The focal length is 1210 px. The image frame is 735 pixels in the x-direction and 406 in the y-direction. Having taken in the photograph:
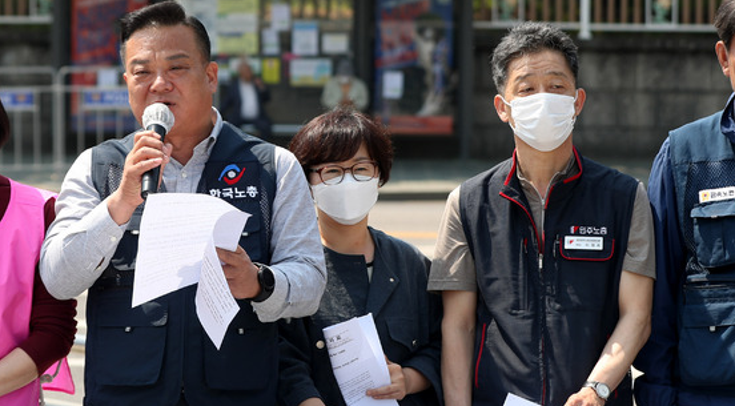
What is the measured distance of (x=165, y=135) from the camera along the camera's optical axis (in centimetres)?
371

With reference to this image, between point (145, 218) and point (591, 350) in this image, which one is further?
point (591, 350)

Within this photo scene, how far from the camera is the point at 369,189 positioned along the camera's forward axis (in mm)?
4247

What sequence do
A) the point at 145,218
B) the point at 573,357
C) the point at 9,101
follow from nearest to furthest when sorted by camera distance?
1. the point at 145,218
2. the point at 573,357
3. the point at 9,101

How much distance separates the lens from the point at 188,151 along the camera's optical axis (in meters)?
3.95

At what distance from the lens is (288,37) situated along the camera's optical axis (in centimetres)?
1829

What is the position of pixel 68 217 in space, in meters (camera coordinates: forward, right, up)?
(3.73, -0.92, -0.05)

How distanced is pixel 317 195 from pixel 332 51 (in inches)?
563

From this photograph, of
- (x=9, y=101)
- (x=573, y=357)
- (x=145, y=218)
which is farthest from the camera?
(x=9, y=101)

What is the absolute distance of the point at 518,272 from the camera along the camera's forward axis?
4.08m

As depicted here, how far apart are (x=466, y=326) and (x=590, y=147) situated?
1533 centimetres

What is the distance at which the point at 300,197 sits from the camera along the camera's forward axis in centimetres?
390

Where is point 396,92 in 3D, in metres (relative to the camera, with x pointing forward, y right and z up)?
(18.55, 0.44, 1.69)

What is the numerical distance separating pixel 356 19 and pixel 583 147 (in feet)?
13.4

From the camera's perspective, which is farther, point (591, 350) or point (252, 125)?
point (252, 125)

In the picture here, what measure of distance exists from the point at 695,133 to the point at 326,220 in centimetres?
132

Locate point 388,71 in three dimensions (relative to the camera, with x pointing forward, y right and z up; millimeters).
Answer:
(18515, 315, 2011)

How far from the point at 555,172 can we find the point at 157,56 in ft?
4.59

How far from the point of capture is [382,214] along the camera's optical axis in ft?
48.0

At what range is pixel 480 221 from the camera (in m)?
4.17

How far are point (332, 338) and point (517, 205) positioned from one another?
2.55ft

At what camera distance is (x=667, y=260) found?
162 inches
